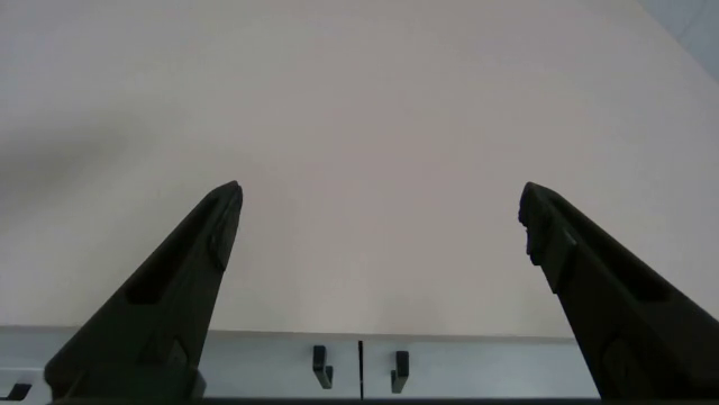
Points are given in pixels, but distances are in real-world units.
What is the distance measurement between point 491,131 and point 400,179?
10.4cm

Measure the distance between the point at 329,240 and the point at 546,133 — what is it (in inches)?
8.90

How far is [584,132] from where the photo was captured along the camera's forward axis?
1.125 ft

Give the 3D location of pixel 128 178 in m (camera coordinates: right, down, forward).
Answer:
(-0.210, -0.021, 0.334)

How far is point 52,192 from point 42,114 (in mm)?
113

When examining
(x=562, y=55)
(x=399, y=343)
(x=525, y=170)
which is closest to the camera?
(x=399, y=343)

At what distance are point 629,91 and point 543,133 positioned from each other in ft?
0.39

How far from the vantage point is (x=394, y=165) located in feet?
1.08

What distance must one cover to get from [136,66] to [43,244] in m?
0.22

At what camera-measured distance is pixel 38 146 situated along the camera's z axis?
359 mm

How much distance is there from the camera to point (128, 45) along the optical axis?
442 millimetres

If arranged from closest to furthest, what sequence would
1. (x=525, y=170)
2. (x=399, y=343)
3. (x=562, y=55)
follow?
(x=399, y=343)
(x=525, y=170)
(x=562, y=55)

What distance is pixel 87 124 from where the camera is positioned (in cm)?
37.1

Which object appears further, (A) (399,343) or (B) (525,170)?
(B) (525,170)

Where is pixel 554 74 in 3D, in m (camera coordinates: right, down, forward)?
(0.210, -0.135, 0.390)

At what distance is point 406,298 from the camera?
265mm

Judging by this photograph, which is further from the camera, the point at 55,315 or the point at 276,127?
the point at 276,127

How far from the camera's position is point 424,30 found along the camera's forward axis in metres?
0.43

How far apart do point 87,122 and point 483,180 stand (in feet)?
1.30

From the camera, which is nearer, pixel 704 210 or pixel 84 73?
pixel 704 210

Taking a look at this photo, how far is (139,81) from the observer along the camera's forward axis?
0.40m

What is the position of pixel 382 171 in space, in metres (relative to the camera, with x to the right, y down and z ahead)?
(0.022, -0.026, 0.326)

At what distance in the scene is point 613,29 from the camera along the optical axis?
0.44 metres
